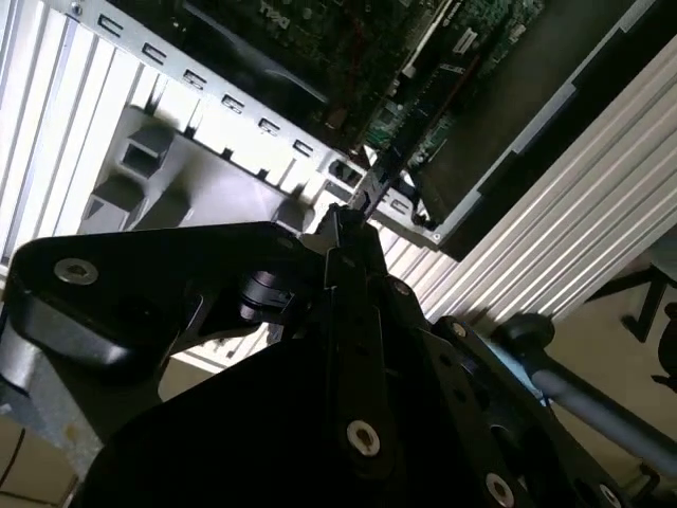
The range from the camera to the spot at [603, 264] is 49.1 centimeters.
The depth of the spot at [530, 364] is 50.5 centimeters.
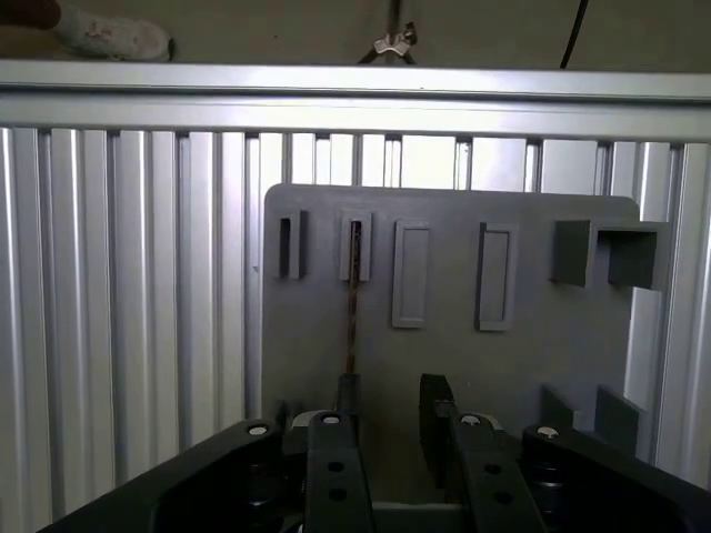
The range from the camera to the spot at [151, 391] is 26.0 centimeters.
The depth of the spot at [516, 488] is 8.2 centimeters.
